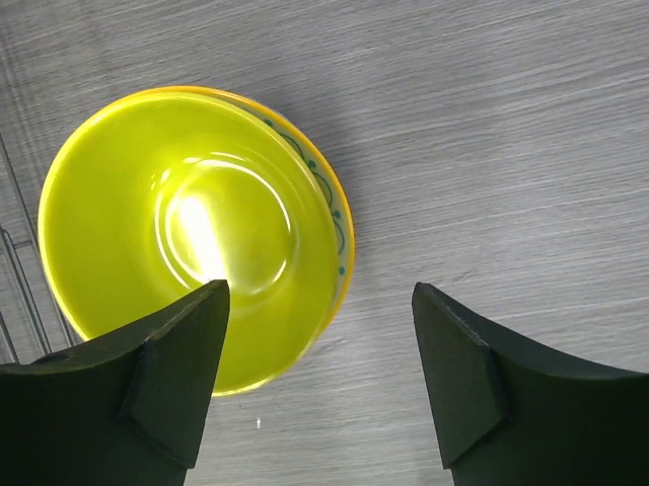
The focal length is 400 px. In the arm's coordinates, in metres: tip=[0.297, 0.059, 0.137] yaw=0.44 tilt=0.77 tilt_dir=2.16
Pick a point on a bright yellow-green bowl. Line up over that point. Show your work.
Bright yellow-green bowl: at (174, 192)
Where the gripper would land: (322, 285)
Gap right in the picture: about -0.071 m
Gap up in the picture: about 0.037 m
Picture right, in the arm's axes = (cos(yaw), sin(yaw)) = (cos(0.44), sin(0.44)) = (0.905, 0.426)
Picture up, in the arm's axes = (-sin(yaw), cos(yaw)) = (-0.426, 0.905)
Move = gap right * picture right + gap up * picture up = -0.071 * (0.905, 0.426) + 0.037 * (-0.426, 0.905) = (-0.080, 0.003) m
Target = tip + move = (0.297, 0.059) + (-0.080, 0.003) = (0.217, 0.062) m
Length of the move = sqrt((-0.080)^2 + 0.003^2) = 0.080 m
Lined up to begin with (within 0.02 m)? 0.080 >= 0.02, so no
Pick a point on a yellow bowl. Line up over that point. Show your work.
Yellow bowl: at (298, 141)
Where the gripper would land: (322, 285)
Gap right in the picture: about -0.008 m
Gap up in the picture: about 0.054 m
Picture right, in the arm's axes = (cos(yaw), sin(yaw)) = (cos(0.44), sin(0.44)) = (0.905, 0.426)
Picture up, in the arm's axes = (-sin(yaw), cos(yaw)) = (-0.426, 0.905)
Move = gap right * picture right + gap up * picture up = -0.008 * (0.905, 0.426) + 0.054 * (-0.426, 0.905) = (-0.030, 0.045) m
Target = tip + move = (0.297, 0.059) + (-0.030, 0.045) = (0.267, 0.104) m
Length of the move = sqrt((-0.030)^2 + 0.045^2) = 0.054 m
Lined up to begin with (within 0.02 m)? 0.054 >= 0.02, so no
